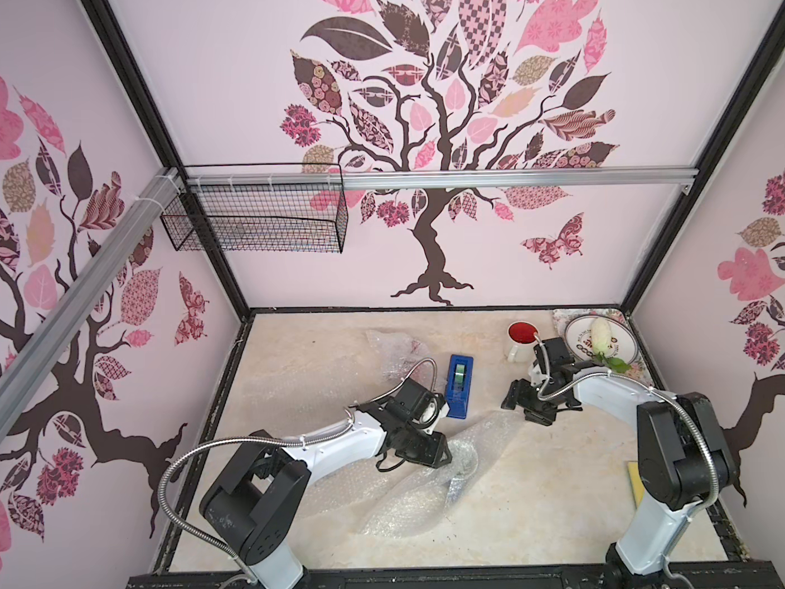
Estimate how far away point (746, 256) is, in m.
0.831
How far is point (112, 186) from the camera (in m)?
0.739
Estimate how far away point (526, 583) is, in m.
0.778
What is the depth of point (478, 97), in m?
0.830
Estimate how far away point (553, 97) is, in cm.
83.0
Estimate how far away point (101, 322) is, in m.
0.715
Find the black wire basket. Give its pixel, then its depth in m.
(292, 218), 0.806 m
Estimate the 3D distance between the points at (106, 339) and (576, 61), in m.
1.019
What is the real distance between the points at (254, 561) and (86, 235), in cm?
61.7
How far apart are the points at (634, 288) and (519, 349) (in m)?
0.451
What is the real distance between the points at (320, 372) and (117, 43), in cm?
75.5
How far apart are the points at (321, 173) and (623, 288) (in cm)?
94.5
